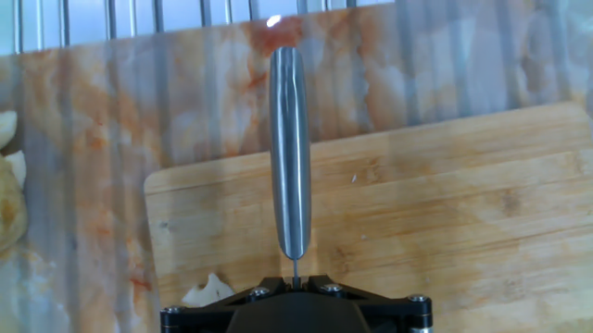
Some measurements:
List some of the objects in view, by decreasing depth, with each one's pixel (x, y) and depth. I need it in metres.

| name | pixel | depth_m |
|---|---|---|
| white food piece | [7, 118] | 0.331 |
| white food piece | [17, 160] | 0.324 |
| yellow potato | [13, 215] | 0.319 |
| white food piece | [215, 290] | 0.311 |
| wooden cutting board | [489, 218] | 0.309 |

